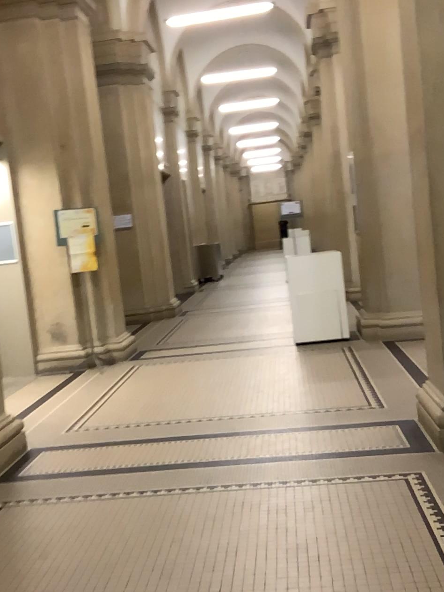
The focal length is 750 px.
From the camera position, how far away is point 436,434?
14.5ft

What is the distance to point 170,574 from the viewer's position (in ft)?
10.3

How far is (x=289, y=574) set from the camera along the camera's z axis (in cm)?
304

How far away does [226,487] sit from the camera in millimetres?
4139

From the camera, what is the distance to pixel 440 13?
4.21 m

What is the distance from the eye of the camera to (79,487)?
14.3ft

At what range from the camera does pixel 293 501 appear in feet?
12.6

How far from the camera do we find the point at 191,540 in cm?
348

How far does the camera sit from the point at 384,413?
5036 millimetres
